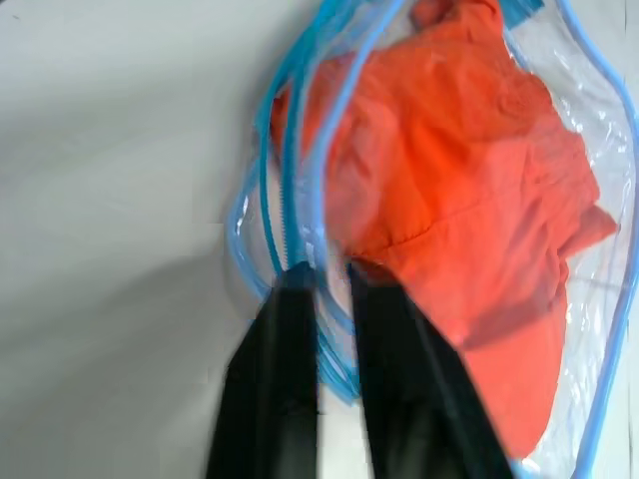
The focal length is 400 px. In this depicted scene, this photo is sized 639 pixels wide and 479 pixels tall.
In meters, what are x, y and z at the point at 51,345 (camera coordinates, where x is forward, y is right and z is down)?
(0.095, -0.064, 0.026)

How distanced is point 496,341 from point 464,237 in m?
0.04

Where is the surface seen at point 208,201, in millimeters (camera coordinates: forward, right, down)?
(124, -33, -12)

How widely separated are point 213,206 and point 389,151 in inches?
2.64

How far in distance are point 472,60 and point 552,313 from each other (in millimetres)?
122

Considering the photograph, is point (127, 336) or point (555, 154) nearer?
point (127, 336)

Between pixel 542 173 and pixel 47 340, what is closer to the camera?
pixel 47 340

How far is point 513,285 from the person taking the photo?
16.9 cm

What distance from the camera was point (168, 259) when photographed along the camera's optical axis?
0.375 ft

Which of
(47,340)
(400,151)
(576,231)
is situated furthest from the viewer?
(576,231)

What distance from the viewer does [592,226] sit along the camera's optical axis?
214 mm

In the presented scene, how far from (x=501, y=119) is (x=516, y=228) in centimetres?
5.1

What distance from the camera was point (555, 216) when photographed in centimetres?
19.7

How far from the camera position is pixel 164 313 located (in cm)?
11.0

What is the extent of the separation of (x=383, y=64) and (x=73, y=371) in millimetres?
148

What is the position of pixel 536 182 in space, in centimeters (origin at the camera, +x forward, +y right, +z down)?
(18.9, 10.8, -2.8)

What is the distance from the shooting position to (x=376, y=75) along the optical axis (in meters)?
0.15

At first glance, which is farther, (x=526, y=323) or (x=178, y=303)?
(x=526, y=323)

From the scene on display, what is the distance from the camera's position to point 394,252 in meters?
0.14

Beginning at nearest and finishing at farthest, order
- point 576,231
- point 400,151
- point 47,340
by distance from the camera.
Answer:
point 47,340, point 400,151, point 576,231

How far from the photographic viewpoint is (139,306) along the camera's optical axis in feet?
0.35

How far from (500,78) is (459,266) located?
0.10m

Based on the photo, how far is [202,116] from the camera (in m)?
0.13
